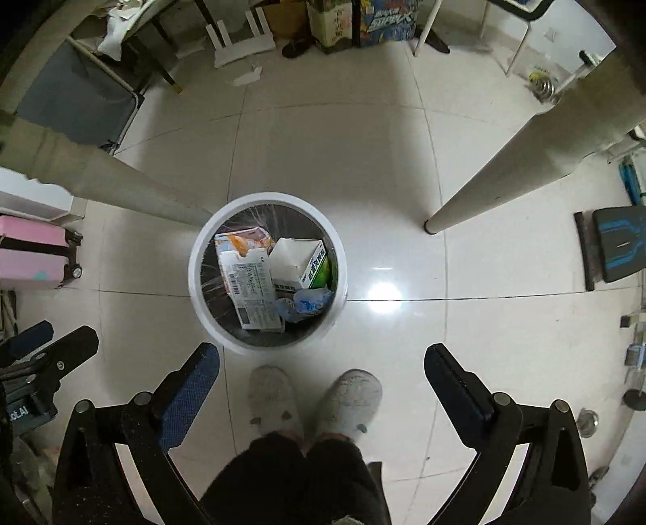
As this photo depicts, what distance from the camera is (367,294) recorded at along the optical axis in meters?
0.456

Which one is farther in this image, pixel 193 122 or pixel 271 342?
pixel 193 122

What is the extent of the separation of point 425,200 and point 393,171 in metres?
0.087

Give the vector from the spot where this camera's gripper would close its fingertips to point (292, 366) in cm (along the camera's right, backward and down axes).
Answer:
(-5.5, -34.2, 14.3)

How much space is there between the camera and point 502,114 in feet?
1.400

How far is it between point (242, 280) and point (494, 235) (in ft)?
1.628

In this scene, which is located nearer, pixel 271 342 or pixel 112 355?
pixel 271 342

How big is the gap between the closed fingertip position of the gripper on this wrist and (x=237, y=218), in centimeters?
33.3

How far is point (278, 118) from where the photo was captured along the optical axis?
18.64 inches

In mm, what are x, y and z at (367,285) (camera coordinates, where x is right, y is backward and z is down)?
(88, -457, 17)

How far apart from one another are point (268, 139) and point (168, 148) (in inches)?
11.40

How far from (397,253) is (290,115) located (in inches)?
14.94

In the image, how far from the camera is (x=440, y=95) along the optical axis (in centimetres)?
44.3

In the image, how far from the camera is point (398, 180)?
0.454 metres

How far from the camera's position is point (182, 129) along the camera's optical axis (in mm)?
499

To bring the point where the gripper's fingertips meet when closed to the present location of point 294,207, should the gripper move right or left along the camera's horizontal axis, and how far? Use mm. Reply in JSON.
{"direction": "left", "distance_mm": 38}

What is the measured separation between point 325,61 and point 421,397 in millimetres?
825

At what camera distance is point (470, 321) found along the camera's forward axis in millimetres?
428

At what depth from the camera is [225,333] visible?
0.373 m

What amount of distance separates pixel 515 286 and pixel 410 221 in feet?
0.912

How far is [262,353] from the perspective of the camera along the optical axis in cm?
36.8

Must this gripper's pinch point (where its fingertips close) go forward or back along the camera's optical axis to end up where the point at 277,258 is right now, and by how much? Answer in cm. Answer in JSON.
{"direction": "forward", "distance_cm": 24.8}

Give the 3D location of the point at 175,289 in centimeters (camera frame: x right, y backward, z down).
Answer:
(-32.6, -49.8, 3.0)

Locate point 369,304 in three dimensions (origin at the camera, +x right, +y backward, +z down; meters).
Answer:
(0.091, -0.456, 0.053)
